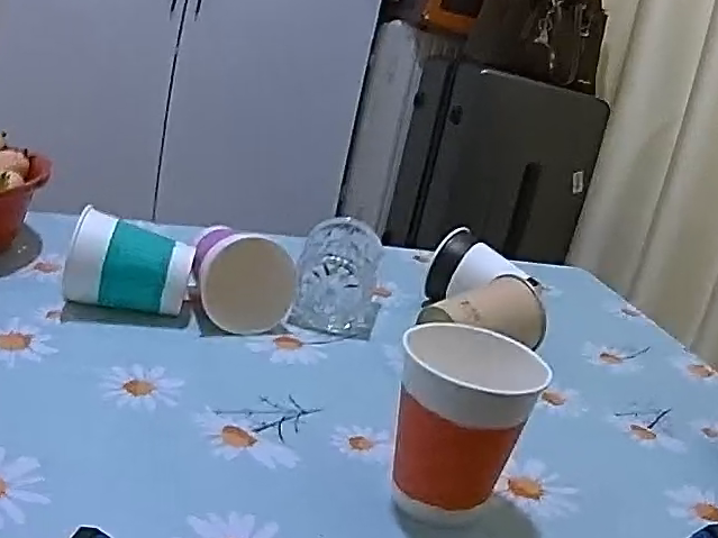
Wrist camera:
If I push the teal-banded cup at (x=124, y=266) from its left side, will it move toward the centre or away from the centre of the photo?
Toward the centre.

Which side of the teal-banded cup would you tap to send it toward the middle of the picture, right or left?
Left.

